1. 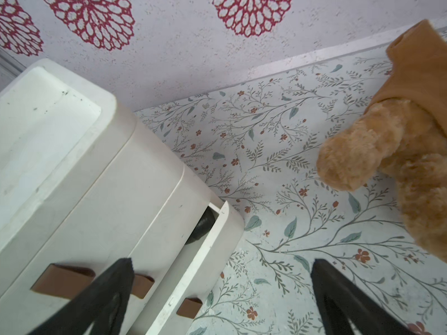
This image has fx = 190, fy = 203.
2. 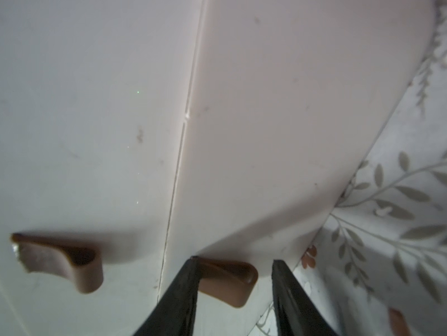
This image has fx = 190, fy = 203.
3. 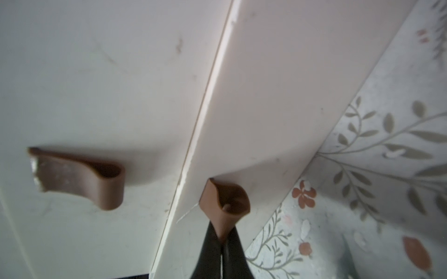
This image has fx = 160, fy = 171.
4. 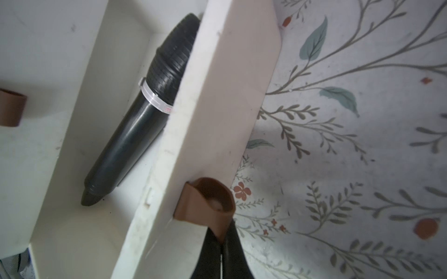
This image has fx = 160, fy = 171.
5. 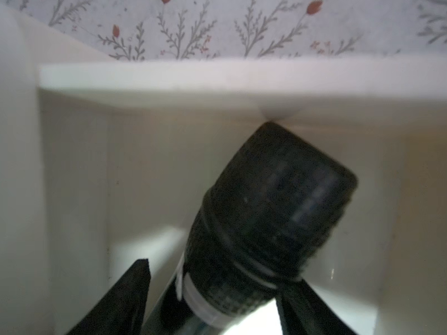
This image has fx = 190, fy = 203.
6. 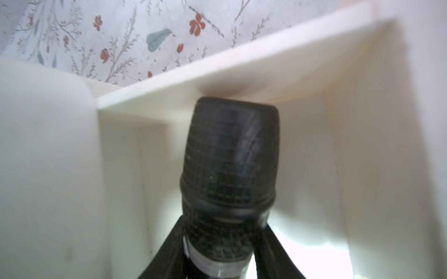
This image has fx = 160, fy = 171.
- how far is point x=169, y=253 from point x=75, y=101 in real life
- 7.2 cm
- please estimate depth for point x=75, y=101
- 6.5 cm
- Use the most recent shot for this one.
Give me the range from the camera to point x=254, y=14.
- 11.9 cm
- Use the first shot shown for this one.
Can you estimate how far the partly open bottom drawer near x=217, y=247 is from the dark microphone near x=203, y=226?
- 3.5 cm
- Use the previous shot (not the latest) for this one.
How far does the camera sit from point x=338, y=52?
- 9.4 cm
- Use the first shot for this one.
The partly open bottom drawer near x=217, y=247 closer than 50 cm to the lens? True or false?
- true
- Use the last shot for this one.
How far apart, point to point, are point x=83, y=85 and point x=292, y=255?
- 15.9 cm
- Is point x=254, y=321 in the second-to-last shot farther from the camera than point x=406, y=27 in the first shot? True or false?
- false
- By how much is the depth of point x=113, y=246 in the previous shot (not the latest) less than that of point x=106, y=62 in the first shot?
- 41.4 cm
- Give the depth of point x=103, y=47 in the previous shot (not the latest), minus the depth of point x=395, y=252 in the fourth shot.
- 4.0 cm
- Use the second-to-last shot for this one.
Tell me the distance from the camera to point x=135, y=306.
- 7.7 cm
